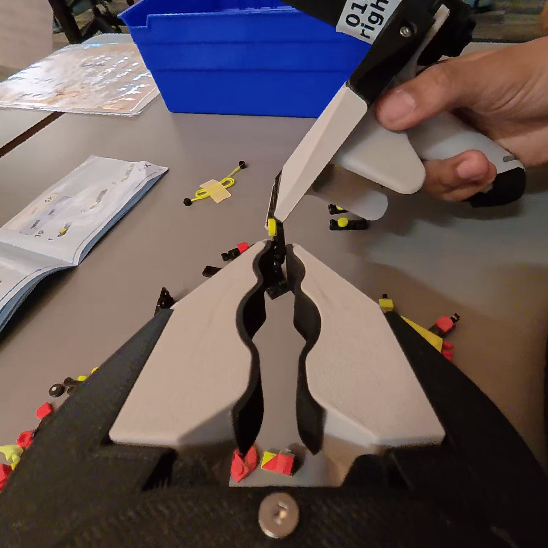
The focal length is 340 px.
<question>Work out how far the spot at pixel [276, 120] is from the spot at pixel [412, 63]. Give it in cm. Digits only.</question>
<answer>23.1</answer>
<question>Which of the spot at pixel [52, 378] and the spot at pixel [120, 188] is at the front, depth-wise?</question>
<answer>spot at pixel [52, 378]</answer>
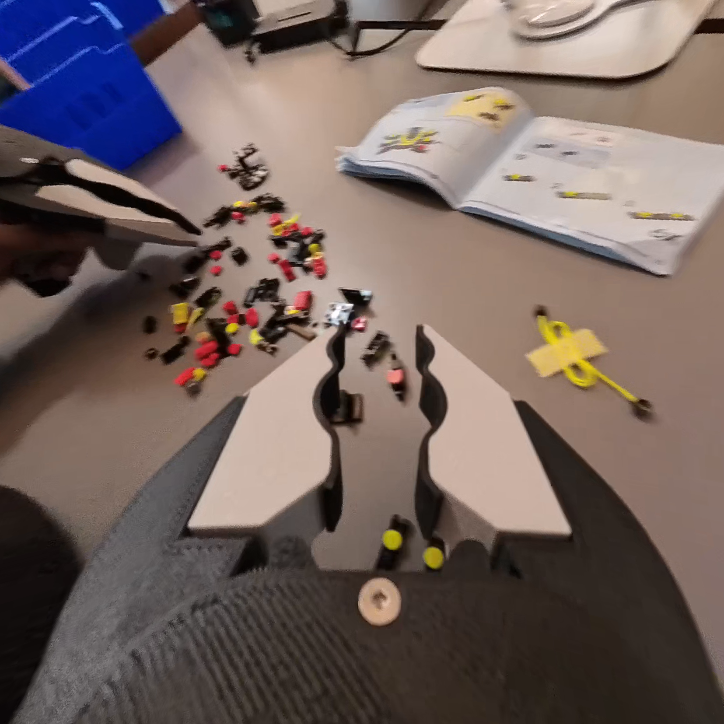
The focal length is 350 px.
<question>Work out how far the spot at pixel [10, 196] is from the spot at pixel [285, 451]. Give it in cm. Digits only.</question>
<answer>30.2</answer>
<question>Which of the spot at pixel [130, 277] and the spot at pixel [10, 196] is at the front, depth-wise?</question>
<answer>spot at pixel [10, 196]</answer>
